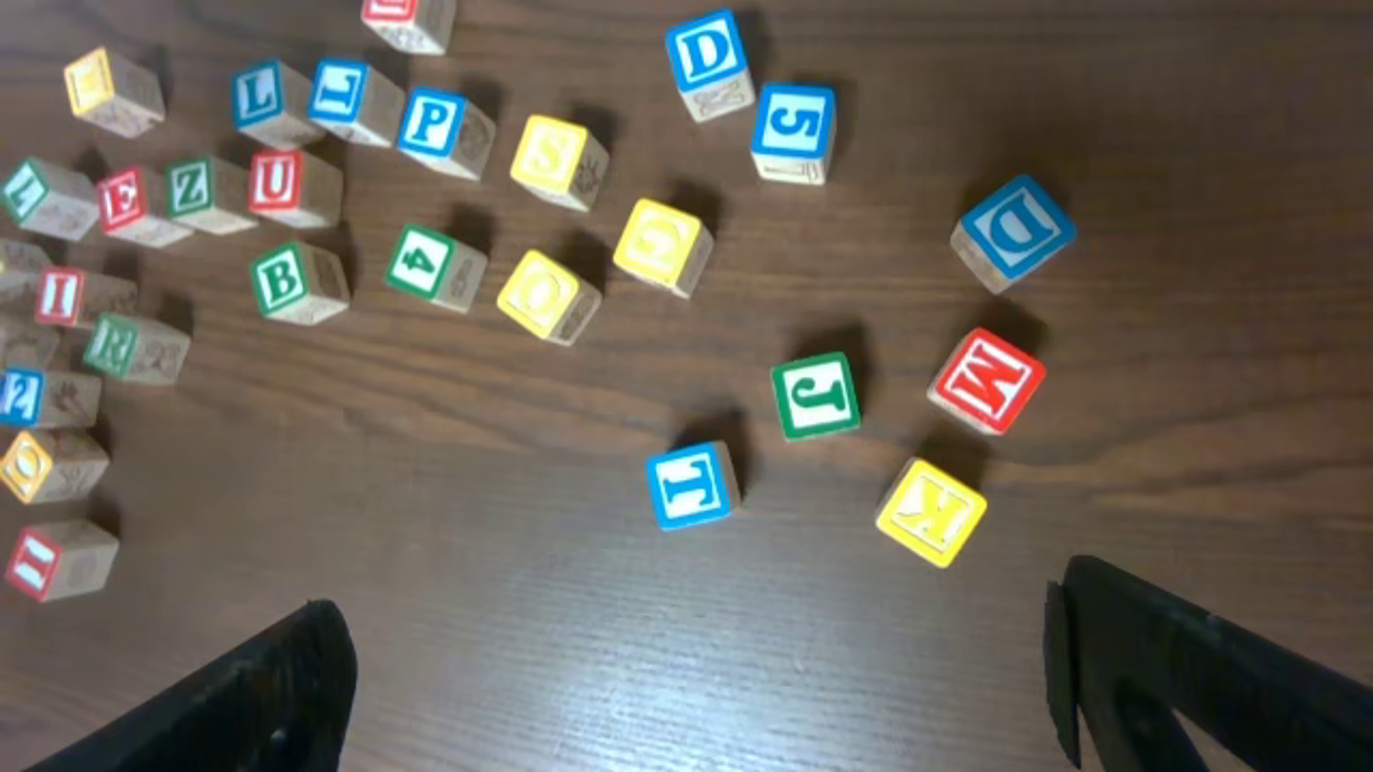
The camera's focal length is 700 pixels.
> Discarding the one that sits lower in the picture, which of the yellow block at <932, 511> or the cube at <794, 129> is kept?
the cube
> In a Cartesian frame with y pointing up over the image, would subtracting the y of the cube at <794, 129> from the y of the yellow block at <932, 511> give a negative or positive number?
negative
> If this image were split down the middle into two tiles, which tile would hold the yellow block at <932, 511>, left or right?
right
